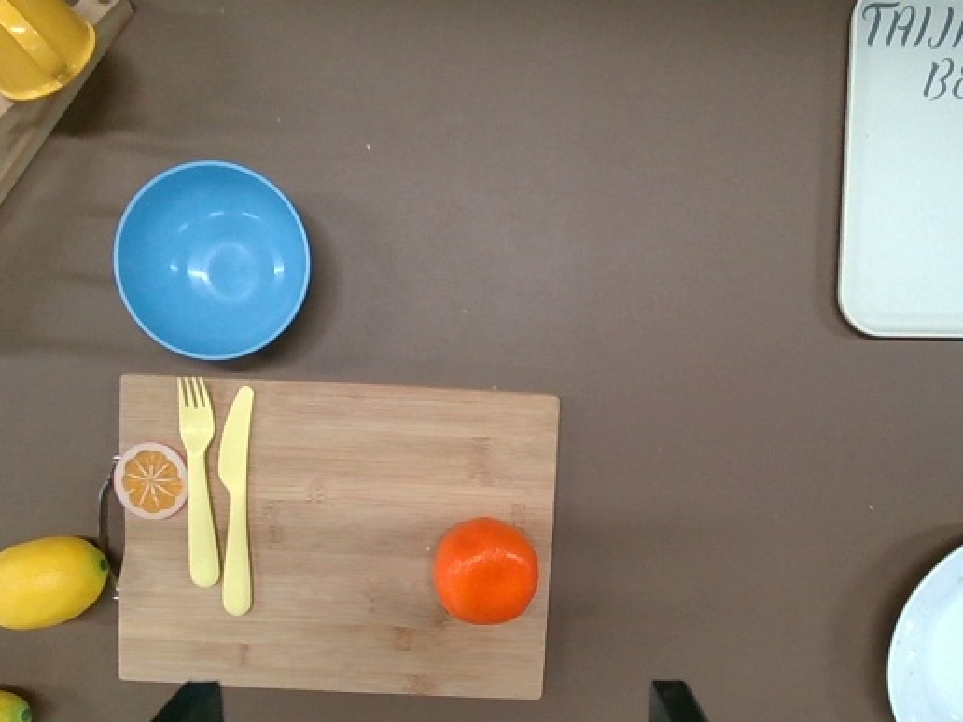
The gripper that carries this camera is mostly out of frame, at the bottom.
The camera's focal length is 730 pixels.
1. The bamboo cutting board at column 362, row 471, left of the hand or right of it? Format: JSON
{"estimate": "left"}
2. Say whether the small round bright orange fruit at column 488, row 566 is left of the gripper. Format: JSON
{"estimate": false}
3. What's the distance from my viewpoint to the small round bright orange fruit at column 488, row 566 (cm)? Format: JSON
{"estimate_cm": 49}
4. From where this photo was taken, how far away is the bamboo cutting board (cm)? Format: JSON
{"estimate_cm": 55}
